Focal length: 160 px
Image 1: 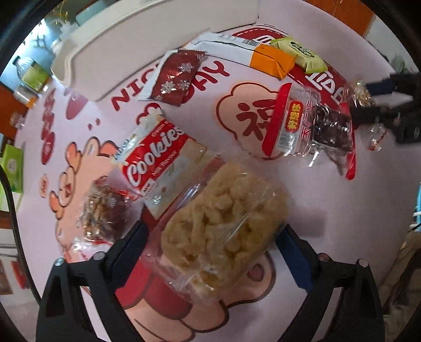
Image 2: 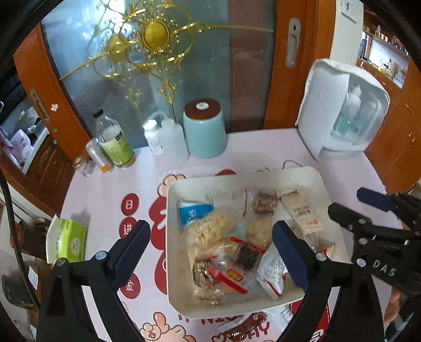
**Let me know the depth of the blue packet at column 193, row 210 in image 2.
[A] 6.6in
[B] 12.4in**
B

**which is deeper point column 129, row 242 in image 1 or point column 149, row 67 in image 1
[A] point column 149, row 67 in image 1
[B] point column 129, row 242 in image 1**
A

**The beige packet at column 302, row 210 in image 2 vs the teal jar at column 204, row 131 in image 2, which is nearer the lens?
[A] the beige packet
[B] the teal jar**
A

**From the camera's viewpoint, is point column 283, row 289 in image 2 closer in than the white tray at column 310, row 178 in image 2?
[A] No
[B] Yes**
B

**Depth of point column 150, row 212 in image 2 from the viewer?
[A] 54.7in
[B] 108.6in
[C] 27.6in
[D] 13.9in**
D

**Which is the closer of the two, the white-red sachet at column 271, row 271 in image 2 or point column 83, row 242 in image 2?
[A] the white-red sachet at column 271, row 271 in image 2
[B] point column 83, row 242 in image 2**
A

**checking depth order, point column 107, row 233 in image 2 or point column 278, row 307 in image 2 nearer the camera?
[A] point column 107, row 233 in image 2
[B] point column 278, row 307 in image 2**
B

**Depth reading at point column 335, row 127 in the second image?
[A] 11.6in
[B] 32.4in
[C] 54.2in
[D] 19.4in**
A

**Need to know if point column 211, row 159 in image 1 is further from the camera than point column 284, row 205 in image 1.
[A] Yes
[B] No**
A

